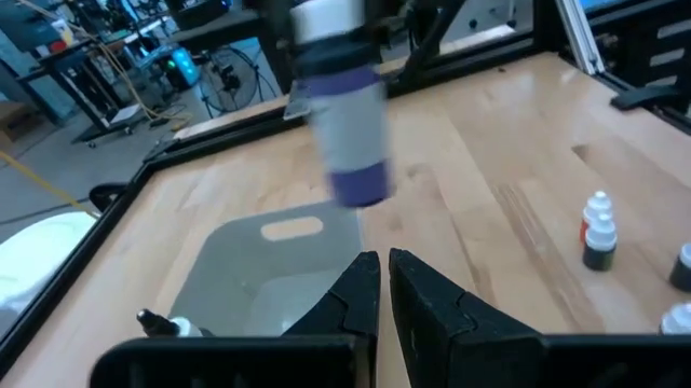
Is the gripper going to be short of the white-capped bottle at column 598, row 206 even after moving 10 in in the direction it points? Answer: no
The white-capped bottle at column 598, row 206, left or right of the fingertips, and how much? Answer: The lateral shift required before the jaws line up with the white-capped bottle at column 598, row 206 is 6.6 in to the right.
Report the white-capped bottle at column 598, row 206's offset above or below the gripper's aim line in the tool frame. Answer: The TCP, moving up or down in the end effector's frame to center on the white-capped bottle at column 598, row 206, needs to go 1.3 in down.
